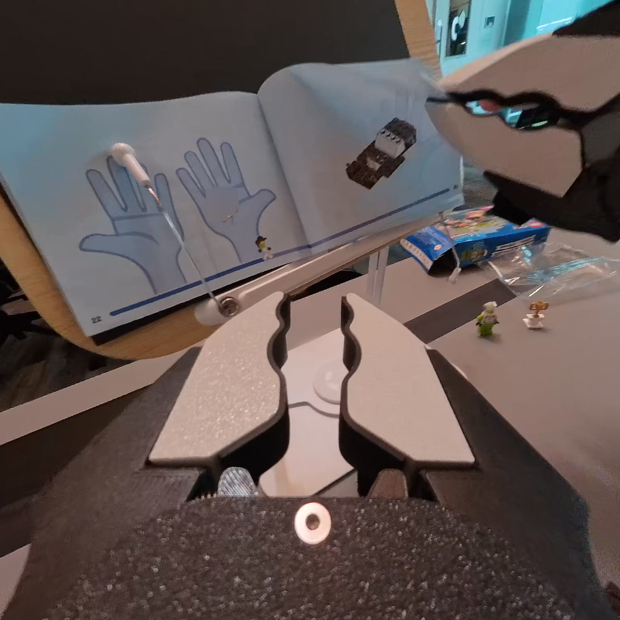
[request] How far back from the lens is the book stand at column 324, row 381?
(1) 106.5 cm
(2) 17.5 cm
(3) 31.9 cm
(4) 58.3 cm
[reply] 3
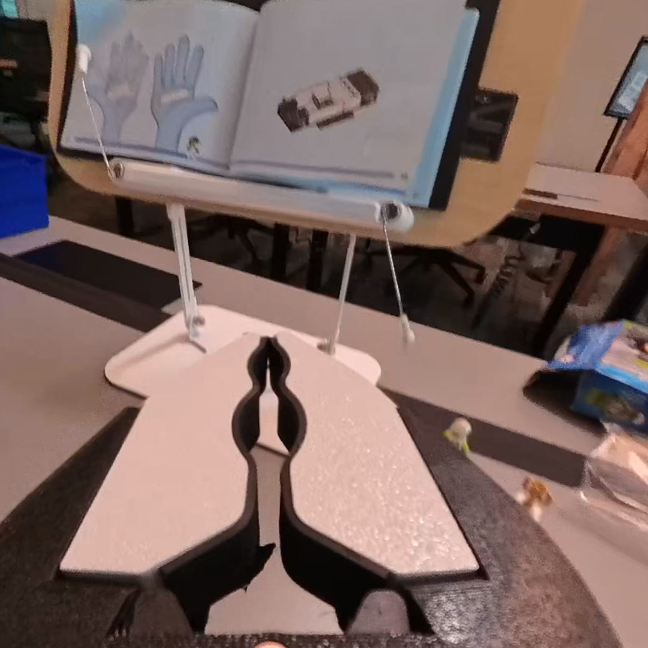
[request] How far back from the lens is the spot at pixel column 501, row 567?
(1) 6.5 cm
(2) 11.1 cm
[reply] 1
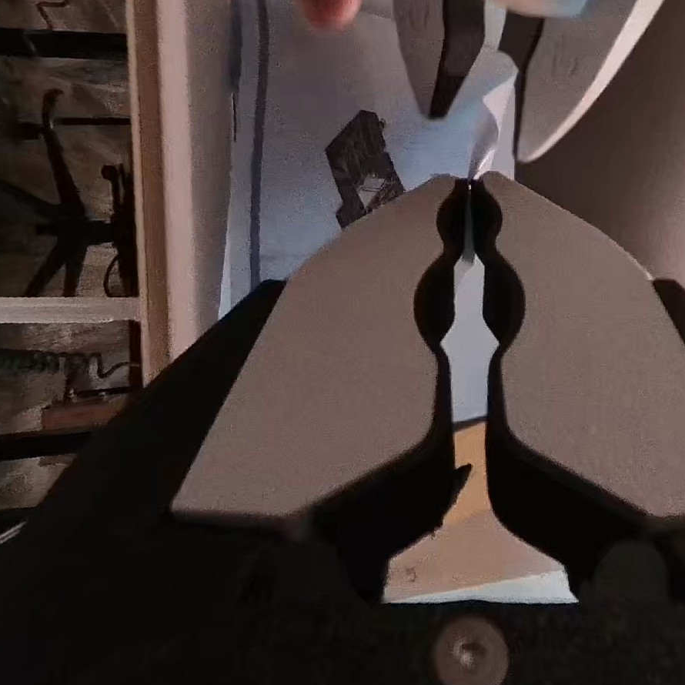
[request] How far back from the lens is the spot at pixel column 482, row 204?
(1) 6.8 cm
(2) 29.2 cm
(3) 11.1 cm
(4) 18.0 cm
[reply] 3
